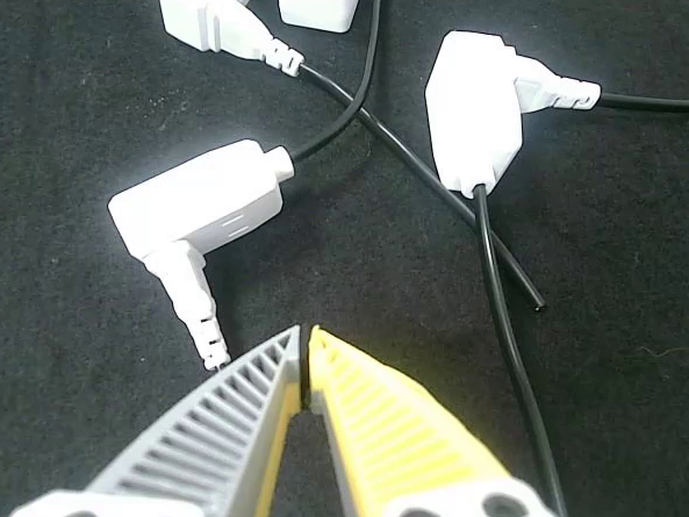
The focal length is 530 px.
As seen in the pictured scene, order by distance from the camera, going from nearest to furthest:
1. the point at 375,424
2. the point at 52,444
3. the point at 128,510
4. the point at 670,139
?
1. the point at 128,510
2. the point at 375,424
3. the point at 52,444
4. the point at 670,139

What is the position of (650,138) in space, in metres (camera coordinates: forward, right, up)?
(0.200, 0.114, 0.044)

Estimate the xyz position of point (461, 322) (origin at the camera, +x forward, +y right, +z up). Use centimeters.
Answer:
(17.2, 3.8, -2.1)

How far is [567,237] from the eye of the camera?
0.184m

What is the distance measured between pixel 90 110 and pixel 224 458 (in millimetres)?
166

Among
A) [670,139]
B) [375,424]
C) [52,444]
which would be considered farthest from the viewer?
[670,139]

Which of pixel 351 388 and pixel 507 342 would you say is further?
pixel 507 342

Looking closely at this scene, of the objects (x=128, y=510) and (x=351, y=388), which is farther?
(x=351, y=388)

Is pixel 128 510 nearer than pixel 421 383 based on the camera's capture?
Yes

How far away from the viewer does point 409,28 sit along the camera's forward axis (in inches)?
8.63

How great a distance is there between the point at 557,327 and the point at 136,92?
0.176 m

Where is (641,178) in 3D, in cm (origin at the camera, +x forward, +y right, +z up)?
(19.3, 10.7, 2.9)

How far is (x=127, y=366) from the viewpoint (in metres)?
0.165

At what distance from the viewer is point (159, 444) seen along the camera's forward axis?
8.8cm

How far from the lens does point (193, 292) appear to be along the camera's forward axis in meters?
0.157

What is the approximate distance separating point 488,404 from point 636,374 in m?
0.047

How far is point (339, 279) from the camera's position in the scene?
0.177 m

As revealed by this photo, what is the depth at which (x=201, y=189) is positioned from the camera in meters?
0.156

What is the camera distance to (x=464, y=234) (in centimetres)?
18.4

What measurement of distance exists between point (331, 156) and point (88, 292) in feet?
0.315

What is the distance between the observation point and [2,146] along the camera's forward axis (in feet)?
0.643

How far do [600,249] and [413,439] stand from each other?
0.402ft

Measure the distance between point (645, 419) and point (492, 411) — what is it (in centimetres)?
4.6
